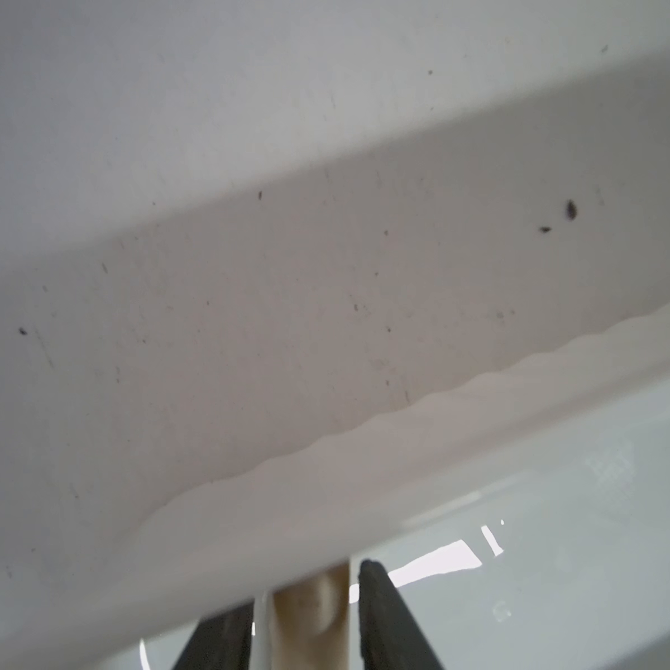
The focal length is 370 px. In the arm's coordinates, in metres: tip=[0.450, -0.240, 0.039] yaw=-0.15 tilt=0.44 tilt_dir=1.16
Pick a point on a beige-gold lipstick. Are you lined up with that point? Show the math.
Beige-gold lipstick: pixel (310, 614)
Going straight down, the gripper lands at: (289, 572)
Gap right in the image: about 0.004 m
Gap up in the image: about -0.005 m
Image right, in the arm's axes = (cos(yaw), sin(yaw)) = (cos(-0.15), sin(-0.15)) = (0.989, -0.149)
Image up, in the arm's axes = (-sin(yaw), cos(yaw)) = (0.149, 0.989)
Move = gap right * image right + gap up * image up = 0.004 * (0.989, -0.149) + (-0.005) * (0.149, 0.989) = (0.003, -0.006) m
Target = tip + move = (0.450, -0.240) + (0.003, -0.006) = (0.453, -0.246) m
Length of the move = sqrt(0.003^2 + (-0.006)^2) = 0.007 m
Lined up (within 0.02 m)? 0.007 < 0.02, so yes
